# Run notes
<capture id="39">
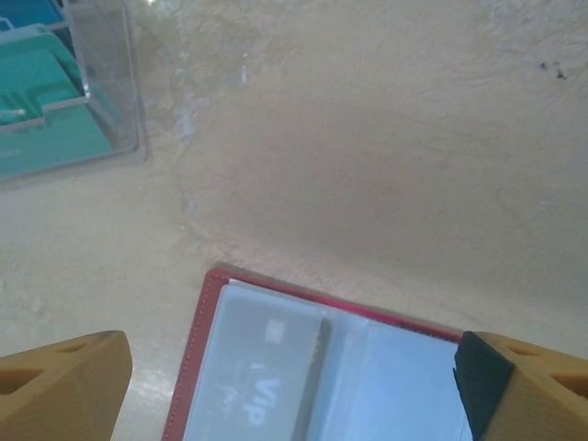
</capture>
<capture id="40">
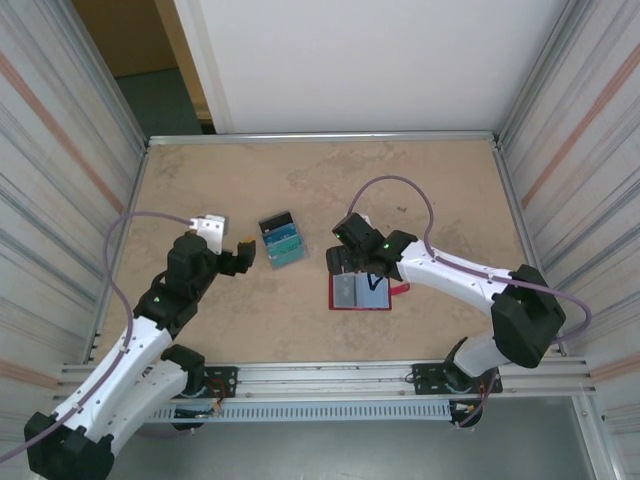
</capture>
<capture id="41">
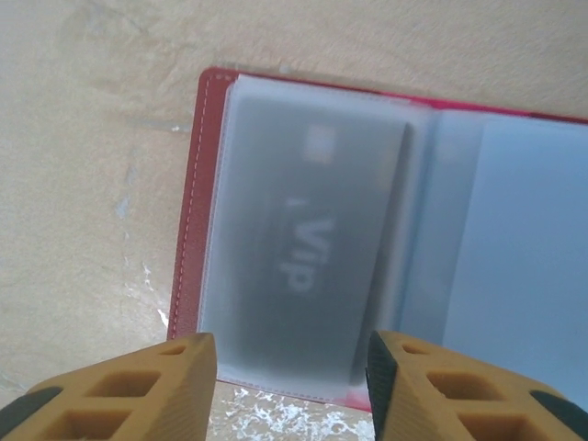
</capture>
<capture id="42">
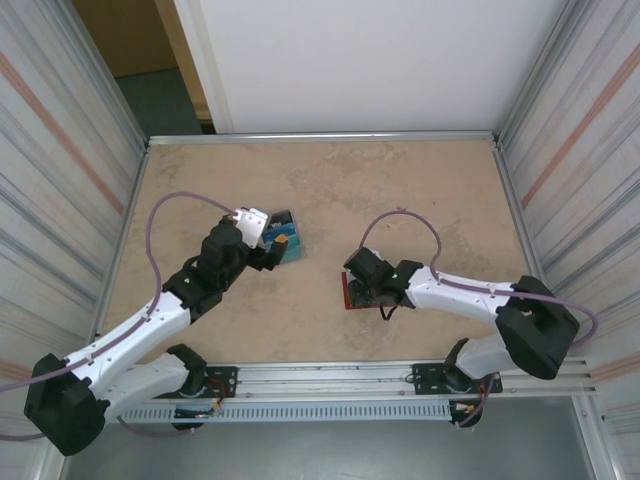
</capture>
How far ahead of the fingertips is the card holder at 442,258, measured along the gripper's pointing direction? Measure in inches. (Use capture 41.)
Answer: 1.1 in
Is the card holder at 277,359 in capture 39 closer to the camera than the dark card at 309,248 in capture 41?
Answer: no
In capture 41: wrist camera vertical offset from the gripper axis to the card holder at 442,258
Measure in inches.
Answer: up by 0.4 in
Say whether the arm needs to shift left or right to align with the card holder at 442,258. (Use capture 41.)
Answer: right
